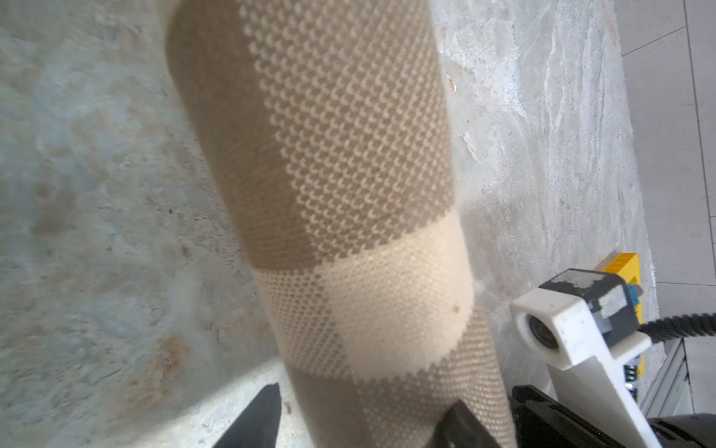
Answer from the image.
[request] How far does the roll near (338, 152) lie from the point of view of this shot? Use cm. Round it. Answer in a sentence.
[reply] The range from the camera to the roll near (338, 152) is 6 cm.
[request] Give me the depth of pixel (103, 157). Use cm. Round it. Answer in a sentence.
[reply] In this image, the depth of pixel (103, 157) is roughly 9 cm.
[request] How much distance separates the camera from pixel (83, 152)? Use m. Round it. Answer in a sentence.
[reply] The camera is separated from pixel (83, 152) by 0.09 m.
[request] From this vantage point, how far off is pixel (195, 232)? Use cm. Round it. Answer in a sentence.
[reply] Relative to the camera, pixel (195, 232) sits at a depth of 11 cm.
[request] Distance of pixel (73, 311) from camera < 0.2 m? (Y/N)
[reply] Y
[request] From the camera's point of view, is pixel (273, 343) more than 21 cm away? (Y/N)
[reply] N
